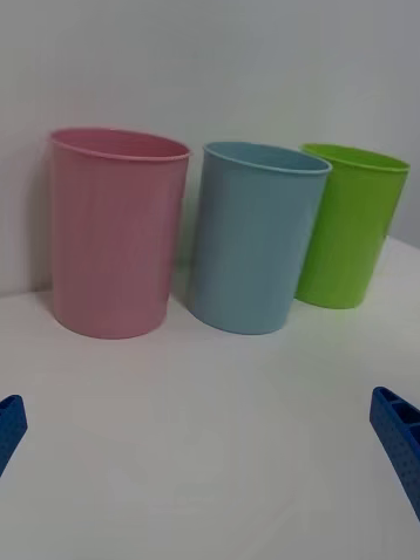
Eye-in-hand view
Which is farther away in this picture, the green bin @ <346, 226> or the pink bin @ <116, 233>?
The green bin sits farther back.

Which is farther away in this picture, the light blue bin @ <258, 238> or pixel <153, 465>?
The light blue bin @ <258, 238> sits farther back.

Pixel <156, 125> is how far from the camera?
I'd say 62.9 centimeters.

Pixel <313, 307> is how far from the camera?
Roughly 71.3 centimeters from the viewpoint.

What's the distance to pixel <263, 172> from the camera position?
51.2 centimeters or so.

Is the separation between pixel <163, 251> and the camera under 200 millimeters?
no

